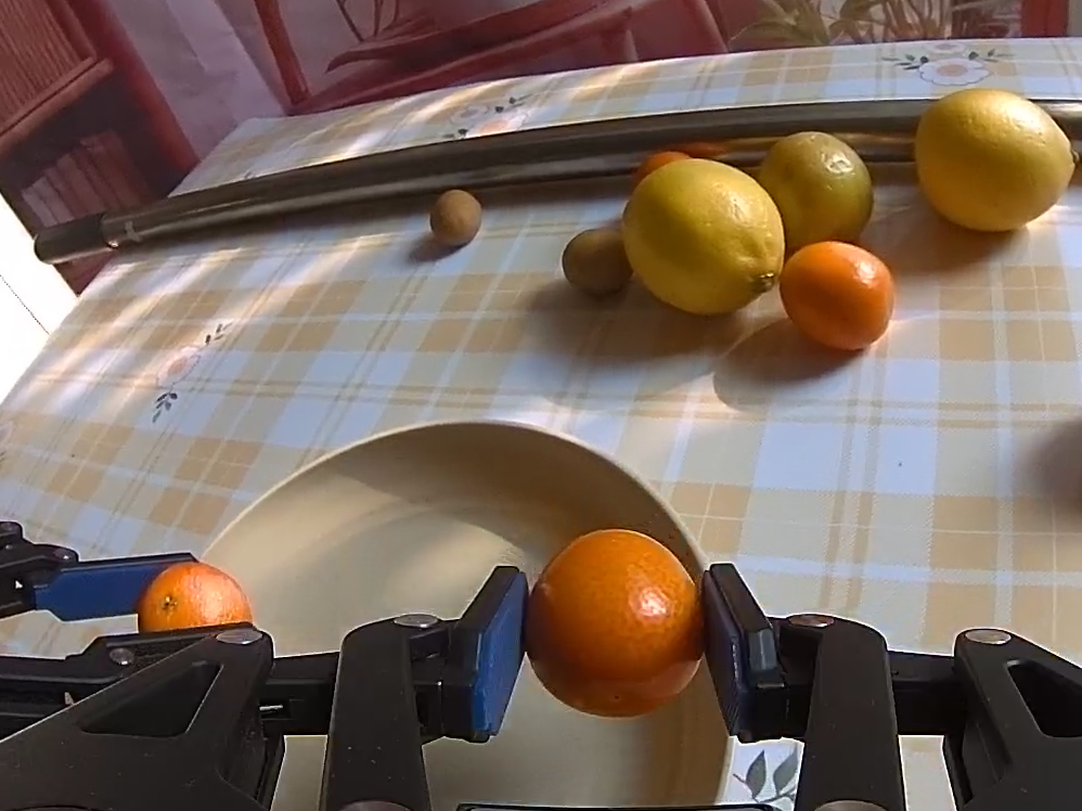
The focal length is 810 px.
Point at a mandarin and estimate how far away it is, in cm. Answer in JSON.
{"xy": [612, 618], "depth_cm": 12.6}
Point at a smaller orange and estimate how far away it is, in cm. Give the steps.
Position in the image: (835, 290)
Edge pixels: (781, 295), (893, 295)
Size in pixels = 893 − 781 = 112 px
Actual size ≈ 3.9 cm
Depth = focal length × actual size ÷ size in pixels = 810 × 3.9 ÷ 112 = 28.2 cm
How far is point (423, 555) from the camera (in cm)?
25.9
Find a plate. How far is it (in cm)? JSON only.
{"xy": [395, 525], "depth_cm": 26.9}
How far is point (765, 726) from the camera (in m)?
0.097
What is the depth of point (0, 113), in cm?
56.4
